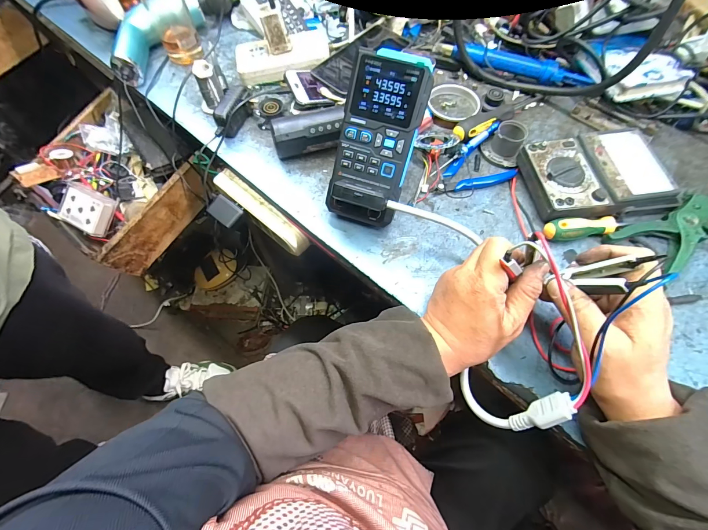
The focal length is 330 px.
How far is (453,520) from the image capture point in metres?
0.408

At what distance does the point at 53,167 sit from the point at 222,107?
46.5 centimetres

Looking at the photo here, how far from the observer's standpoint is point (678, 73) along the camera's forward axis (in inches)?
18.51

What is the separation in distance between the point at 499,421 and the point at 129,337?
30.61 inches

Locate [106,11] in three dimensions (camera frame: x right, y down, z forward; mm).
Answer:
(-406, -417, 538)

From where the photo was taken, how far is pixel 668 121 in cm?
52.0

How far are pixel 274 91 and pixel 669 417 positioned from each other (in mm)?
570

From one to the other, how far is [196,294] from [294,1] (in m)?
0.904

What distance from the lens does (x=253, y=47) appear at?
1.764 ft

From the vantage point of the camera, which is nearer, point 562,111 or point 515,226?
point 515,226

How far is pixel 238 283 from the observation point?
111.4cm

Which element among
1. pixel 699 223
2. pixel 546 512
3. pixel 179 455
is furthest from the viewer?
pixel 546 512

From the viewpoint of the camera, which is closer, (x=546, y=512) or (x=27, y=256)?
(x=27, y=256)

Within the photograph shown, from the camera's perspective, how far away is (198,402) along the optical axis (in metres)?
0.273

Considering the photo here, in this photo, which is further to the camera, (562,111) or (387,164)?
(562,111)

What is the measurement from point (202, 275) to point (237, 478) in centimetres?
98.4

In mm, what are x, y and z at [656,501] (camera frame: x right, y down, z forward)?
(235, 184, 255)

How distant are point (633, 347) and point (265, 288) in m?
0.999

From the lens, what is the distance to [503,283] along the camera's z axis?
28.2 cm

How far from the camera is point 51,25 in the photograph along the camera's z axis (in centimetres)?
64.7

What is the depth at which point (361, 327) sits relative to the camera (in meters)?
0.343

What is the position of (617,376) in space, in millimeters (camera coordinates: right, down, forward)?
(204, 86, 254)

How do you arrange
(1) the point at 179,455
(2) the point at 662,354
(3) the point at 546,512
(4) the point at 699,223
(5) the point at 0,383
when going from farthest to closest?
(5) the point at 0,383 → (3) the point at 546,512 → (4) the point at 699,223 → (2) the point at 662,354 → (1) the point at 179,455
